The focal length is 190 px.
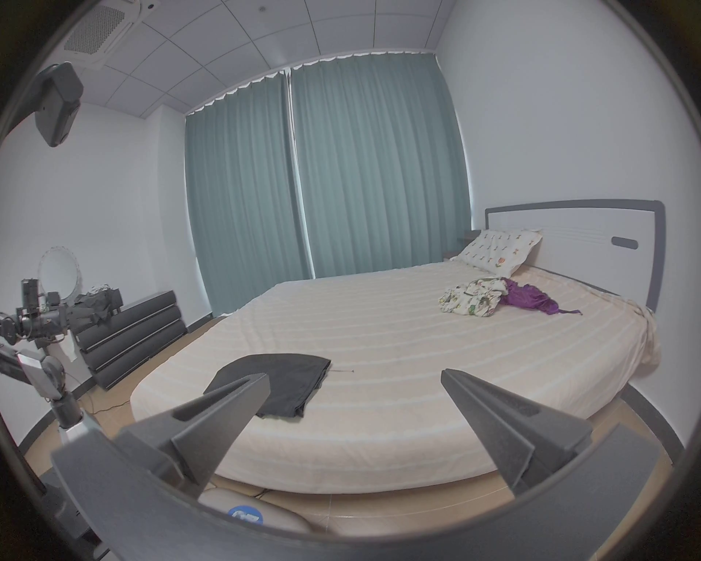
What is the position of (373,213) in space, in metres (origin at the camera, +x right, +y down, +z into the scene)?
(0.233, -0.680, 1.827)

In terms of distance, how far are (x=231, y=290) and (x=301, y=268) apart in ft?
3.265

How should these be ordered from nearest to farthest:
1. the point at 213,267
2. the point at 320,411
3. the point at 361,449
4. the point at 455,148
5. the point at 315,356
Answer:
the point at 361,449 < the point at 320,411 < the point at 315,356 < the point at 455,148 < the point at 213,267

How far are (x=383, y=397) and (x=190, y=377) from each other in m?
0.620

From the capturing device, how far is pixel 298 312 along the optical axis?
0.954 metres

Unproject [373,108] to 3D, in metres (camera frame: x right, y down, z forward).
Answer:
(0.240, -1.781, 1.528)

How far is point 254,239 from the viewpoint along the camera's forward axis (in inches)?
77.57

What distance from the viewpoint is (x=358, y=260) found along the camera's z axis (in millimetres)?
1962

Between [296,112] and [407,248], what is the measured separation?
190.1cm

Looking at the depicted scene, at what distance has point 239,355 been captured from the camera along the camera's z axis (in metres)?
0.609

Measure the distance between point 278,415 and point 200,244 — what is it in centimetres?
251.4

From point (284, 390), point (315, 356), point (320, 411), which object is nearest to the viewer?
point (320, 411)

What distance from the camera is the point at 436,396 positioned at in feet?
1.165

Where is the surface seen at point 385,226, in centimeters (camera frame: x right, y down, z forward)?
(36.0, -54.6, 185.6)

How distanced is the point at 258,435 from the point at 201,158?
2.866m

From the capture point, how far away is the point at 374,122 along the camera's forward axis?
1.571m

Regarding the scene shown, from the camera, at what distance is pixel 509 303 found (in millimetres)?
646

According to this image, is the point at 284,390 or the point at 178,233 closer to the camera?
the point at 284,390

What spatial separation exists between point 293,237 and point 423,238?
1.363 meters

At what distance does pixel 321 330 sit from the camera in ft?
2.426

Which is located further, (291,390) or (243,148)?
(243,148)

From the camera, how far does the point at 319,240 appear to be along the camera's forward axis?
1.928 m
